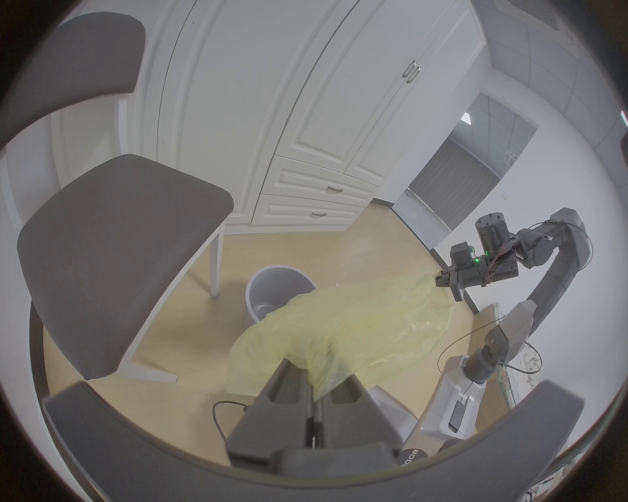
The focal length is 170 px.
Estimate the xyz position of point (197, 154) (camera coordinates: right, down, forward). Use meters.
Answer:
(-0.378, -0.316, 0.434)

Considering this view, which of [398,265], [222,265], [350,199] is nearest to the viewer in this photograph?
[222,265]

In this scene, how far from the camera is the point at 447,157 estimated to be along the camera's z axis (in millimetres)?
4321

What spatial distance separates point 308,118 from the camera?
513 millimetres

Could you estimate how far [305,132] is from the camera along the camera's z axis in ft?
1.837

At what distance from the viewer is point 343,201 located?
1.016 m

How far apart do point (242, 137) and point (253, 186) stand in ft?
0.681

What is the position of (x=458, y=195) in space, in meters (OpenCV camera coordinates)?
(4.895, -1.908, 4.482)

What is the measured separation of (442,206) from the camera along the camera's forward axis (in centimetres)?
491.3

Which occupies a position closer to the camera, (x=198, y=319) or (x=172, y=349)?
(x=172, y=349)

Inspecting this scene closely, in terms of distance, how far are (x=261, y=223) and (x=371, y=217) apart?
4.679 feet

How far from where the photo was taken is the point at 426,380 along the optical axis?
71.9cm

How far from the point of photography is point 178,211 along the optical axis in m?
0.233

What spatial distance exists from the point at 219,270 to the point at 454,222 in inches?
265.63

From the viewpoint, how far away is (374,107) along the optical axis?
0.566 m

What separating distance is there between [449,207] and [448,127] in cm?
416.7

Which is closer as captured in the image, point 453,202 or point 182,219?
point 182,219

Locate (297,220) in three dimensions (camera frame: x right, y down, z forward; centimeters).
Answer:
(-9.8, -18.3, 96.6)

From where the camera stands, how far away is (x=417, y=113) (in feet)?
2.157

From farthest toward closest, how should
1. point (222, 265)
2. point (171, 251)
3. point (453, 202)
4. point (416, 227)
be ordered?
point (453, 202) → point (416, 227) → point (222, 265) → point (171, 251)

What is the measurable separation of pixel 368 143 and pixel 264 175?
20.89 inches

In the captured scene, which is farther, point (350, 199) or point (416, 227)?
point (416, 227)

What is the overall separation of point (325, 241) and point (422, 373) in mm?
1038
